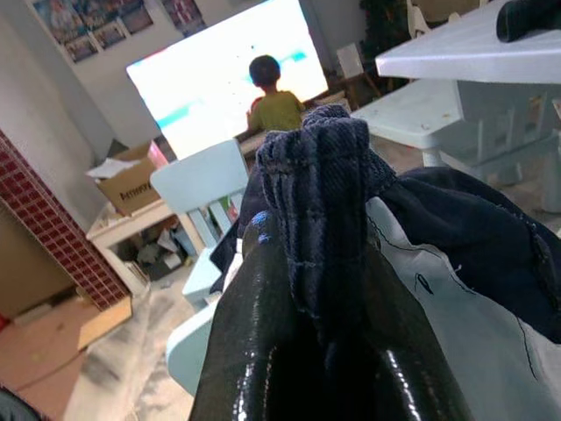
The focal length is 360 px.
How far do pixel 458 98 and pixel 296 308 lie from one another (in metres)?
0.880

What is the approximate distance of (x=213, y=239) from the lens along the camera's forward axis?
122.2 cm

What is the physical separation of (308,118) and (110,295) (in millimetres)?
1745

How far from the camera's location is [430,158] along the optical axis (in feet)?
3.184

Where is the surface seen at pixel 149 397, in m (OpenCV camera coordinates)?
(-0.409, 0.568, 1.068)

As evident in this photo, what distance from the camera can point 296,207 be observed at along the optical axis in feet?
0.198

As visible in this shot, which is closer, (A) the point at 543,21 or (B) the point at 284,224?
(B) the point at 284,224

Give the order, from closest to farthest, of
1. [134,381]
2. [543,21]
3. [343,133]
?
[343,133]
[543,21]
[134,381]

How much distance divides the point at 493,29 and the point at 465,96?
0.167 meters

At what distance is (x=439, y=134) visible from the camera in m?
0.936

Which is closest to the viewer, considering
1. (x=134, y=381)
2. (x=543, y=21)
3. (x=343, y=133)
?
(x=343, y=133)

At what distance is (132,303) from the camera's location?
1552 millimetres

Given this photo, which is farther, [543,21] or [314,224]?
[543,21]

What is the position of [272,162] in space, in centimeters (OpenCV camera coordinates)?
(-0.2, -0.9, 6.5)

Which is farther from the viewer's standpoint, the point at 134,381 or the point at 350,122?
the point at 134,381

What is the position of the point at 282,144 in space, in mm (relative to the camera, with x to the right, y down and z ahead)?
(0, -11, 62)

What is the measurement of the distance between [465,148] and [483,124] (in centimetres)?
8.5

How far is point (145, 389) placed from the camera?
109.9 cm

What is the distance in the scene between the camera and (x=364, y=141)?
0.060 metres

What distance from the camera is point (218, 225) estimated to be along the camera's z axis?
3.975 feet

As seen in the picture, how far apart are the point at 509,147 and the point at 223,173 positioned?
0.823 meters

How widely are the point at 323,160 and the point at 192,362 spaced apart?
1.382ft

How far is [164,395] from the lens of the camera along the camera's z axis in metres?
1.054
